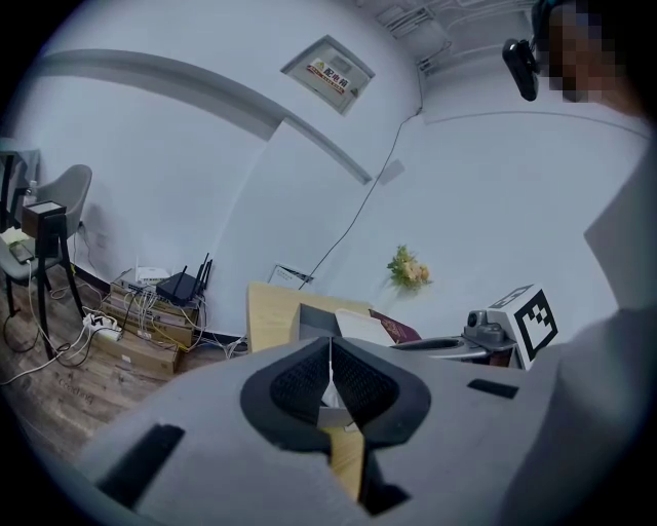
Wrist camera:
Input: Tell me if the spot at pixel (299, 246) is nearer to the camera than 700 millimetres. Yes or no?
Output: no
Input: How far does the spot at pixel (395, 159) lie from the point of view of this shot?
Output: roughly 867 millimetres
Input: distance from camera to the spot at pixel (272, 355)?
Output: roughly 76 millimetres
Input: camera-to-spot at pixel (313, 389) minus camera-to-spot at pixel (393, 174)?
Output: roughly -866 millimetres
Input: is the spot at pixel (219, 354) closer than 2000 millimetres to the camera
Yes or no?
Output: yes
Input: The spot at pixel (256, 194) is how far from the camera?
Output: roughly 741 millimetres
